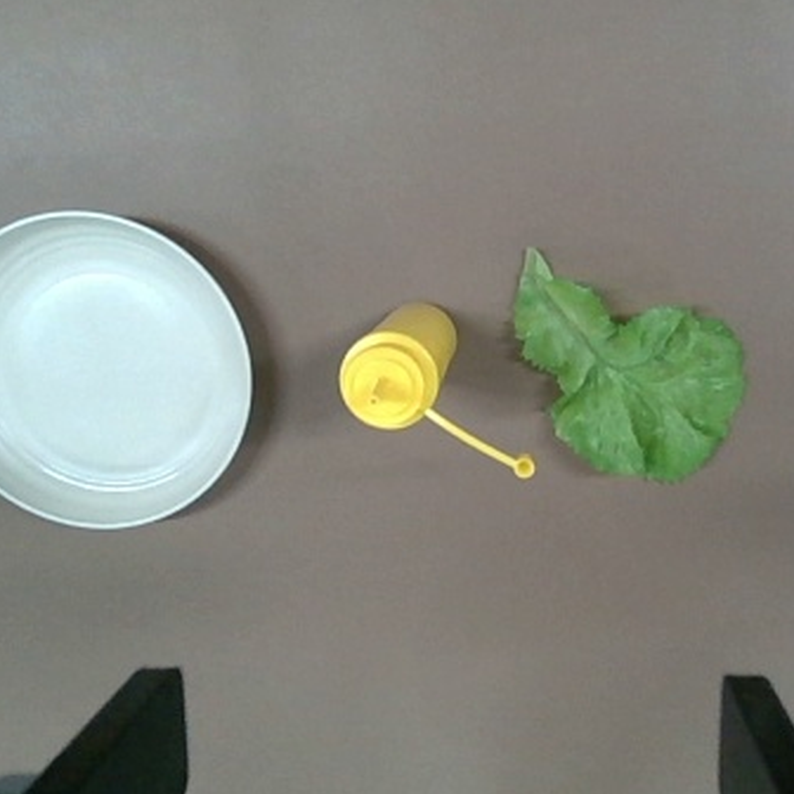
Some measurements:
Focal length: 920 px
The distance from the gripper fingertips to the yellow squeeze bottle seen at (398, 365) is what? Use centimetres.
27
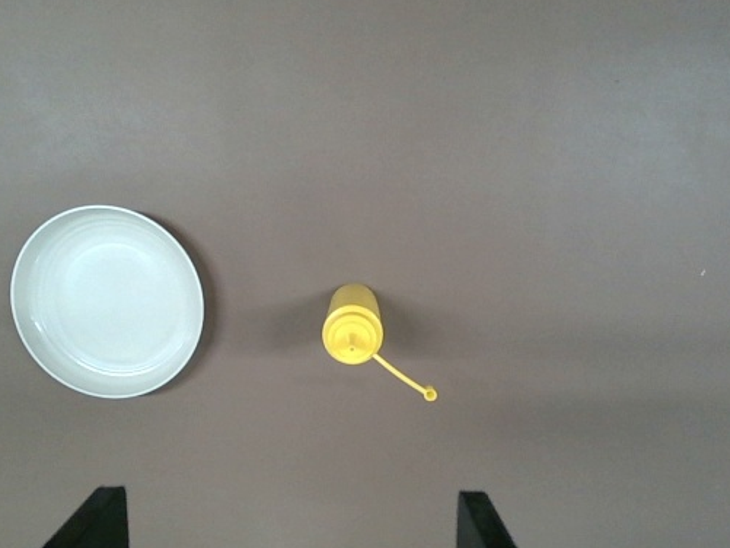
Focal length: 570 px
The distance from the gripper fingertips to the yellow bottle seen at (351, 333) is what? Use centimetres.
28
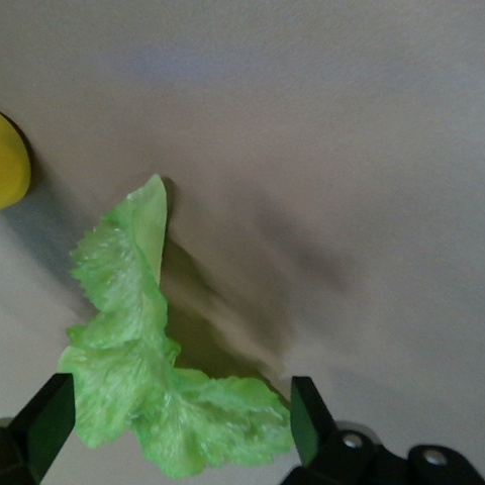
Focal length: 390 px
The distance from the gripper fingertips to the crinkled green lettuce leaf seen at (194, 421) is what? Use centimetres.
4
